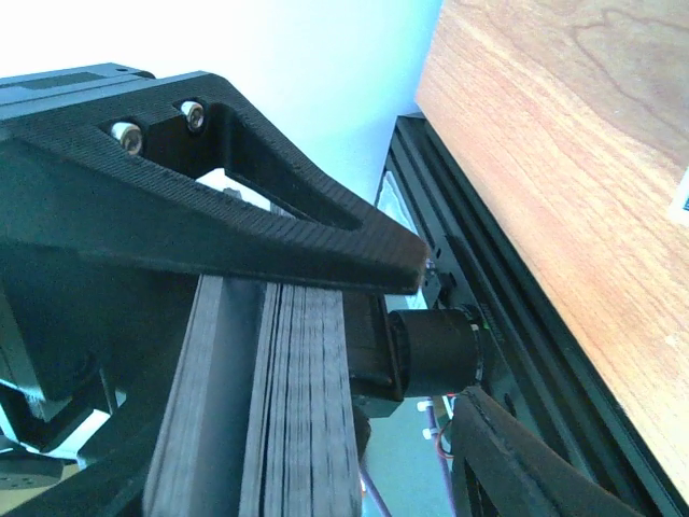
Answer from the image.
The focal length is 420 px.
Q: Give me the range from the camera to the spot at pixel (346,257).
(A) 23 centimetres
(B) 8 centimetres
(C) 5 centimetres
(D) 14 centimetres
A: B
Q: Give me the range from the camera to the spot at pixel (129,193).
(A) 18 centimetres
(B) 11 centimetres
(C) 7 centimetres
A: C
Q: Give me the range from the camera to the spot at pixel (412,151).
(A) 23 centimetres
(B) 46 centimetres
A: B
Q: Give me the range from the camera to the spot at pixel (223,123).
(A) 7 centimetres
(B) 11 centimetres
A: B
